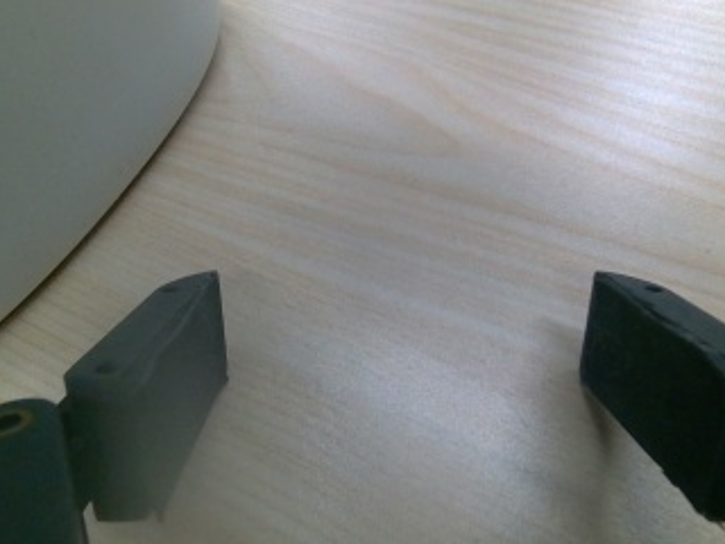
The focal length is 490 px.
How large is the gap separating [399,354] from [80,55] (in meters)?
0.103

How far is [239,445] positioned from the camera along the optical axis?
0.106 meters

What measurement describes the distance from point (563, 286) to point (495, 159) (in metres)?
0.042

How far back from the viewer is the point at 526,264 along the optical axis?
0.411ft

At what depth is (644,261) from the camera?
12.5 cm

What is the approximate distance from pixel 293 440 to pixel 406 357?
0.103 ft

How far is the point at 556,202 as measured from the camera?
0.133 metres

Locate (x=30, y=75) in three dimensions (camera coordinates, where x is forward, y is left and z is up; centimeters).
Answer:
(10.6, 7.2, 4.3)

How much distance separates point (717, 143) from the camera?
142 mm

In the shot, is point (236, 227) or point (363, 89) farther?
point (363, 89)

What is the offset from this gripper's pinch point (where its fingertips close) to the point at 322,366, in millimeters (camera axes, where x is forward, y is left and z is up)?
(1, 18, -13)

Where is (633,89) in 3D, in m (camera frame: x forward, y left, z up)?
(0.152, -0.084, 0.056)

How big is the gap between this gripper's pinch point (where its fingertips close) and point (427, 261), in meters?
0.019

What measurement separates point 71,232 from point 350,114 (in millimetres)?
85

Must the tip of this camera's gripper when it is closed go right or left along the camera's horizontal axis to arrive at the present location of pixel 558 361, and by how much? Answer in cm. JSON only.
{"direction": "right", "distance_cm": 3.7}

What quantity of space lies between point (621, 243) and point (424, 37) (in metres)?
0.092

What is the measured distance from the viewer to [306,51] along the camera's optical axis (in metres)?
0.161

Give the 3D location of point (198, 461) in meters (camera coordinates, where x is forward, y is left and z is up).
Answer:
(0.105, 0.035, -0.041)

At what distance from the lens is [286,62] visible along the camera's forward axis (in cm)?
15.8

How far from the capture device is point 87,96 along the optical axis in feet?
0.398

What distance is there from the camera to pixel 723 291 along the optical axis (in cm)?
12.1

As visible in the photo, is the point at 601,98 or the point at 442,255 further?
the point at 601,98

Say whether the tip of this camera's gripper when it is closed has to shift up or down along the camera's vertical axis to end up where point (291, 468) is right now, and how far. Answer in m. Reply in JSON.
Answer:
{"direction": "down", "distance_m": 0.033}

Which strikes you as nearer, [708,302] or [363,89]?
[708,302]

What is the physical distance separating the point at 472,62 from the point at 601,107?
42 mm
